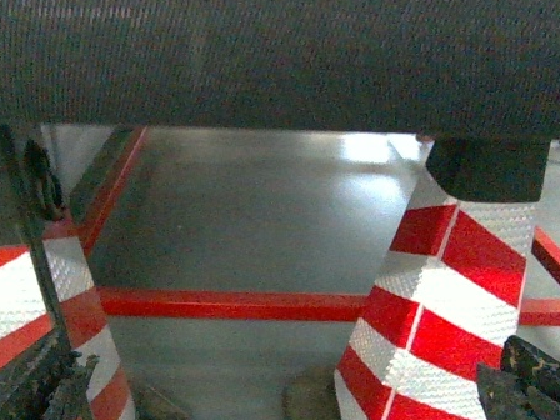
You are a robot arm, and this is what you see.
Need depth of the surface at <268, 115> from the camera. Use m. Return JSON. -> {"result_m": 0.158}
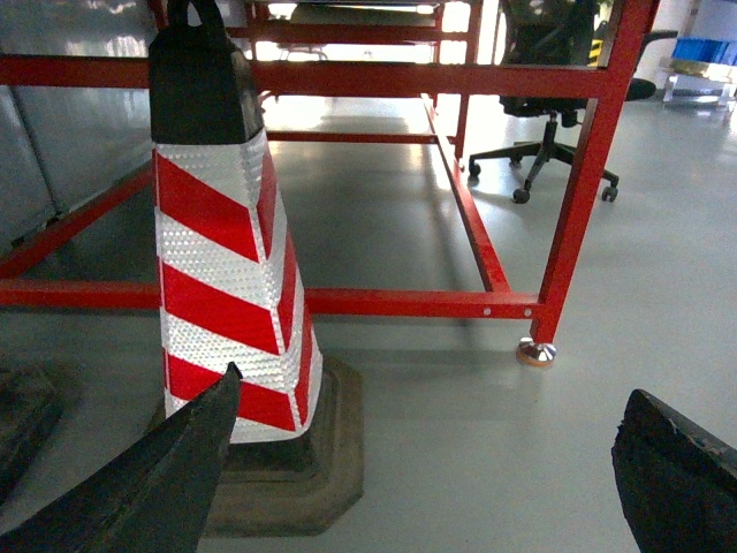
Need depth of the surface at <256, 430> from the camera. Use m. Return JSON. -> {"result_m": 0.640}
